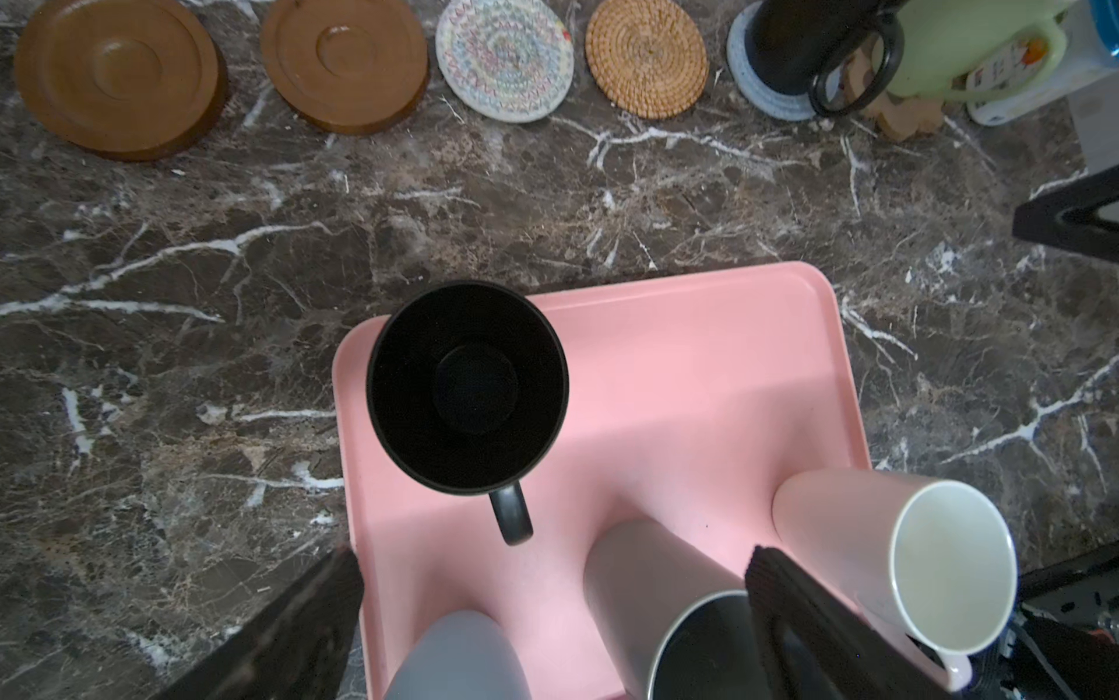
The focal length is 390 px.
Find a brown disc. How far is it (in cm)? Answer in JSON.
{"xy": [344, 52], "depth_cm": 27.9}
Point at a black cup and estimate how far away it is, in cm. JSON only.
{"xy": [468, 366], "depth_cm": 27.1}
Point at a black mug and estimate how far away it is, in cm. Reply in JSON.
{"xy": [802, 35], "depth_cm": 29.9}
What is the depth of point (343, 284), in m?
0.27
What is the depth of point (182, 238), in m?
0.26
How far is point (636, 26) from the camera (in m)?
0.33
